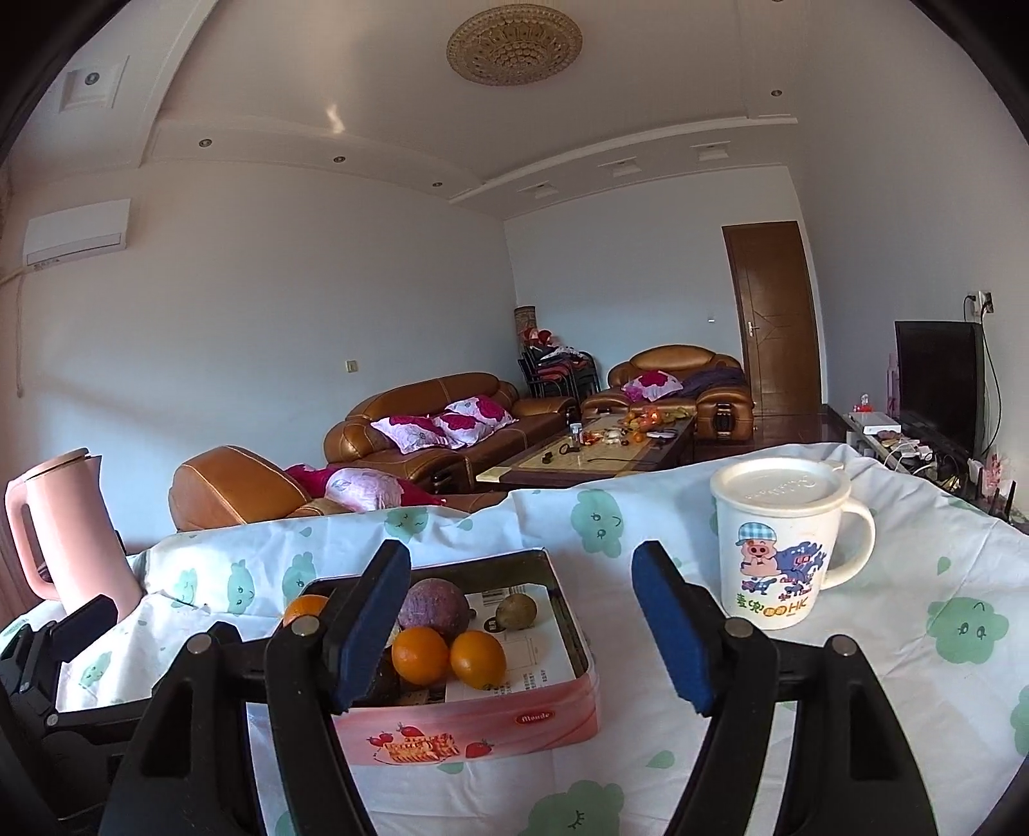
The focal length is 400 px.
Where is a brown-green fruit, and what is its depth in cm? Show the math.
Location: (516, 609)
Edges: (496, 612), (537, 612)
Size in pixels = 537 - 496 = 41 px
Physical size ~ 2.9 cm
Depth = focal length * physical size / size in pixels = 400 * 2.9 / 41 = 28.3 cm
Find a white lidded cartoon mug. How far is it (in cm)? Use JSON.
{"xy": [782, 547], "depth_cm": 18.4}
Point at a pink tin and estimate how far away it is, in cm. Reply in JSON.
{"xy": [489, 721], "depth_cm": 15.0}
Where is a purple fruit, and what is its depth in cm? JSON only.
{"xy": [433, 608], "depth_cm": 23.7}
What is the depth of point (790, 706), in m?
0.139
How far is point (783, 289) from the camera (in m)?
3.267
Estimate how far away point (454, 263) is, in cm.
382.2
